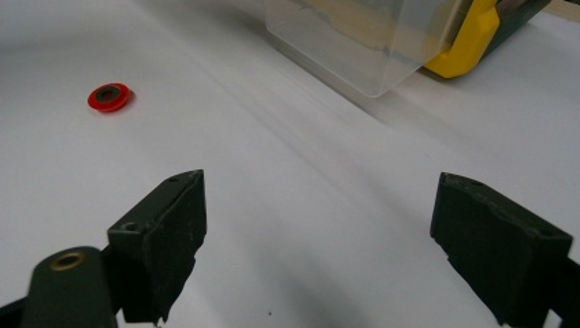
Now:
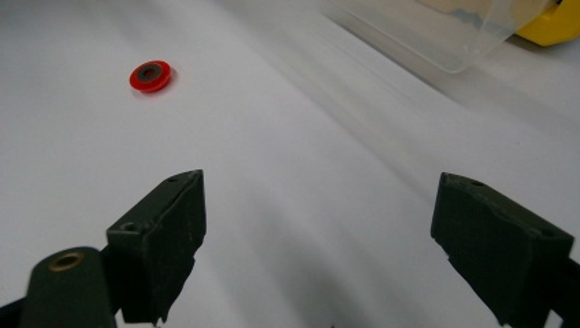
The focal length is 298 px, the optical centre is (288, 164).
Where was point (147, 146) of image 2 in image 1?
[103, 162]
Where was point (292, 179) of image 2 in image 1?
[240, 189]
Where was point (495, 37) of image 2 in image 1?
[408, 68]
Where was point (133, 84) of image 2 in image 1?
[91, 104]
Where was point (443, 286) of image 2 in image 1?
[367, 273]
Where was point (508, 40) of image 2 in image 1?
[420, 71]
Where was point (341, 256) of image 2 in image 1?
[281, 253]
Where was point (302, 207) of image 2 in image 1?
[249, 212]
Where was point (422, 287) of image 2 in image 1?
[349, 275]
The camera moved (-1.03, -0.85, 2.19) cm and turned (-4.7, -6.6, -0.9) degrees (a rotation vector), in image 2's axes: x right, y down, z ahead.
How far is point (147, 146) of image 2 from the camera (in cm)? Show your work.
In image 1: (103, 162)
Lens distortion: small
Corrected for the turn = (103, 162) rotated by (4.7, 6.6, 0.9) degrees = (147, 136)
Parallax in y = 136 - 146 = -10 px
Pixels from centre = 136 - 164 = -28 px
Depth = (focal length * move down - pixels from centre * move ahead) / parallax = (298 * (-0.85) - (-28) * 2.19) / (-10) = (-253.3 - (-61.32)) / (-10) = -191.98 / (-10) = 19.2 cm
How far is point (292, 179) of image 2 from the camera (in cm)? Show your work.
In image 1: (240, 189)
Lens distortion: small
Corrected for the turn = (240, 189) rotated by (4.7, 6.6, 0.9) degrees = (275, 164)
Parallax in x = 275 - 292 = -17 px
Pixels from centre = 275 - 288 = -13 px
Depth = (focal length * move right - pixels from centre * move ahead) / parallax = (298 * (-1.03) - (-13) * 2.19) / (-17) = (-306.94 - (-28.47)) / (-17) = -278.47 / (-17) = 16.4 cm
